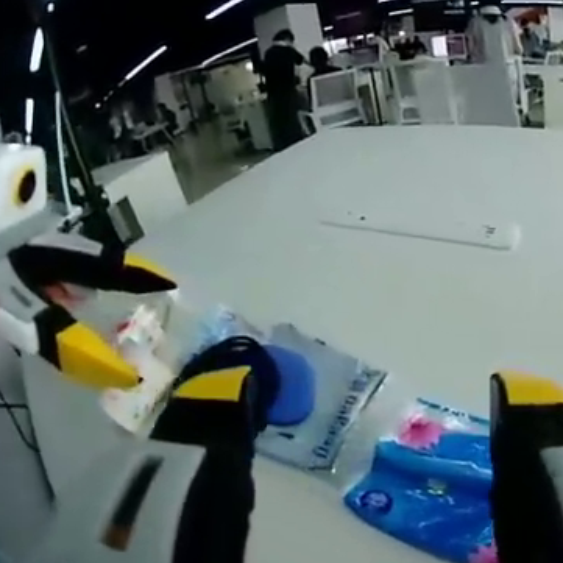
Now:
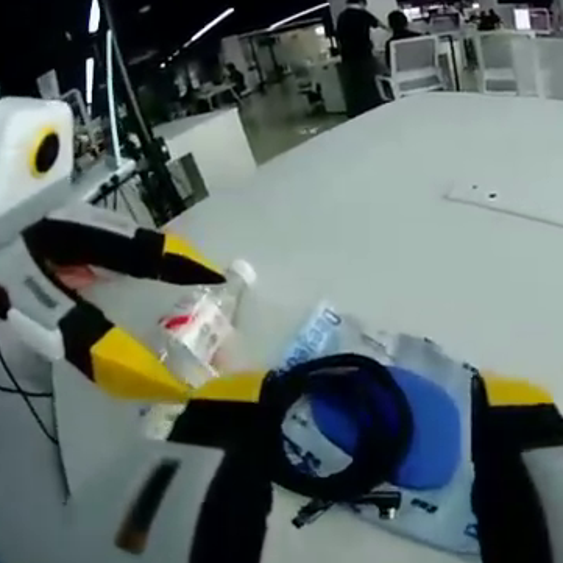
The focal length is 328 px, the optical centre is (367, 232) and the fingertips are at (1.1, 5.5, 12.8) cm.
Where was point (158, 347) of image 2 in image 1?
[112, 342]
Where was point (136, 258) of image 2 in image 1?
[100, 273]
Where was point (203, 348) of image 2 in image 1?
[145, 345]
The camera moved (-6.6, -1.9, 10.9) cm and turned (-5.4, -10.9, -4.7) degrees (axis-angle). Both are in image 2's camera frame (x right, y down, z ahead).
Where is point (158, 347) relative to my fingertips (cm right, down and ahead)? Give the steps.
Match in image 1: (112, 342)
Lens distortion: too large to triangulate
Depth ≈ 22.0 cm
Right of the camera ≈ -17.5 cm
Down from the camera ≈ 9.5 cm
Offset = (right, down, depth) − fingertips = (-17.5, 9.5, 22.0) − (1.1, 5.5, 12.8) = (-18.6, 4.0, 9.2) cm
Between the fingers? no
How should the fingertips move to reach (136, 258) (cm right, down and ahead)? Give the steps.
Match in image 1: (100, 273)
Lens distortion: too large to triangulate
Depth ≈ 16.8 cm
Right of the camera ≈ -14.5 cm
Down from the camera ≈ 1.6 cm
Offset = (right, down, depth) − fingertips = (-14.5, 1.6, 16.8) − (1.1, 5.5, 12.8) = (-15.6, -3.9, 4.0) cm
Between the fingers? no
